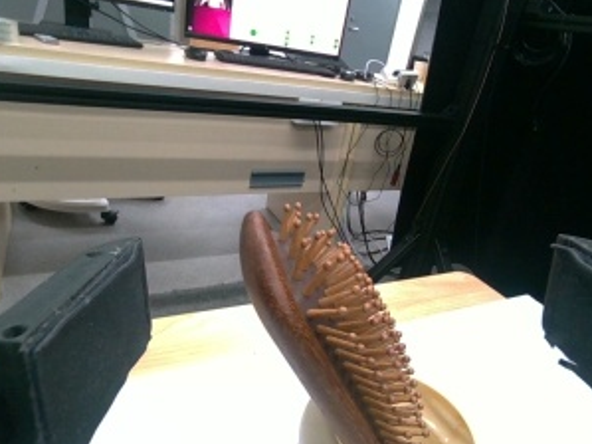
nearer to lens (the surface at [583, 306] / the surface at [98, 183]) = surface at [583, 306]
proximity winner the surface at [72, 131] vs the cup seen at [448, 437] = cup seen at [448, 437]
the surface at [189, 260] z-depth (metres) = 1.69
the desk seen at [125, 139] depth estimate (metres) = 1.28
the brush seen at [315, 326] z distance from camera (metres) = 0.14
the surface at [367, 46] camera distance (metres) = 4.74
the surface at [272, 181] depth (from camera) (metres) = 1.57
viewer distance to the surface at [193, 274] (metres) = 1.61
